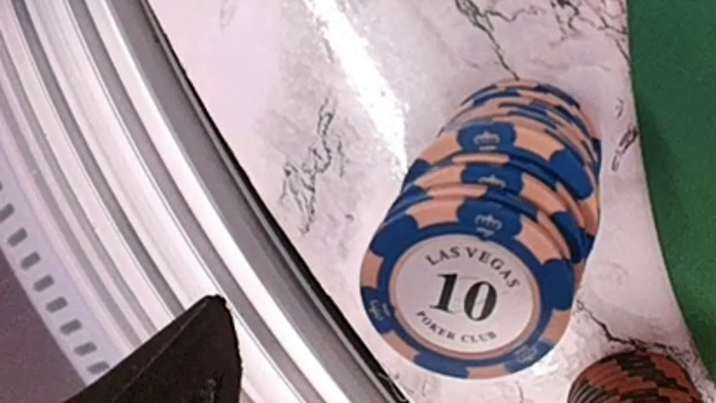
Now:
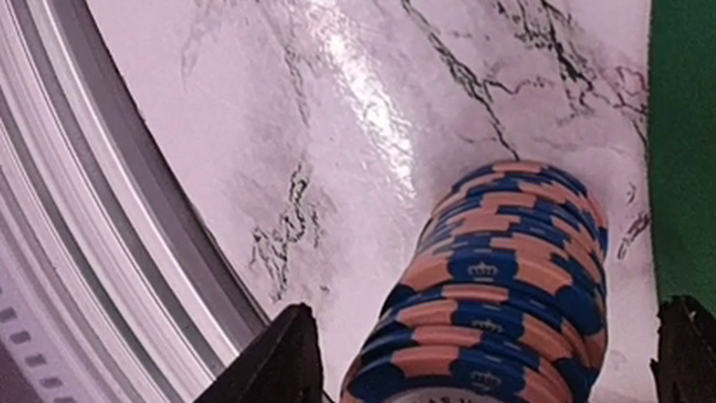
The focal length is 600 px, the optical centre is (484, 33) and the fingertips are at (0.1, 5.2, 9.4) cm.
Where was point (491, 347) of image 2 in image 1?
[494, 197]
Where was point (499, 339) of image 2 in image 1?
[502, 192]
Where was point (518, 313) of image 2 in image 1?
[518, 171]
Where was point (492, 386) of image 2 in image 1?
[494, 230]
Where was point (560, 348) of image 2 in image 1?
[555, 202]
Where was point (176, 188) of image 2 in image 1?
[212, 131]
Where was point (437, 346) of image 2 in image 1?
[448, 199]
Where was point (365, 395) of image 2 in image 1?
[385, 251]
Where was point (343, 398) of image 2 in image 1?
[365, 261]
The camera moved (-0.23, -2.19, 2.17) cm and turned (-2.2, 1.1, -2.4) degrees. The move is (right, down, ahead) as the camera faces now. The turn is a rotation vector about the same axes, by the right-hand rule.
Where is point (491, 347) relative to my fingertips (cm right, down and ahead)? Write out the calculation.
Match in image 1: (494, 197)
Lens distortion: too large to triangulate
Estimated depth ≈ 7.9 cm
Right of the camera ≈ 0.1 cm
Down from the camera ≈ 4.6 cm
From the fingertips = (right, down, depth) - fingertips = (0.1, 4.6, 7.9) - (0.1, 5.2, 9.4) = (0.0, -0.6, -1.5) cm
Between the fingers? maybe
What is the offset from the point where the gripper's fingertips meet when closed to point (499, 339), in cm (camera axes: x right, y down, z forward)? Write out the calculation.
Match in image 1: (502, 192)
Lens distortion: too large to triangulate
Estimated depth ≈ 8.0 cm
Right of the camera ≈ 0.2 cm
Down from the camera ≈ 4.5 cm
From the fingertips = (right, down, depth) - fingertips = (0.2, 4.5, 8.0) - (0.1, 5.2, 9.4) = (0.1, -0.7, -1.4) cm
Between the fingers? maybe
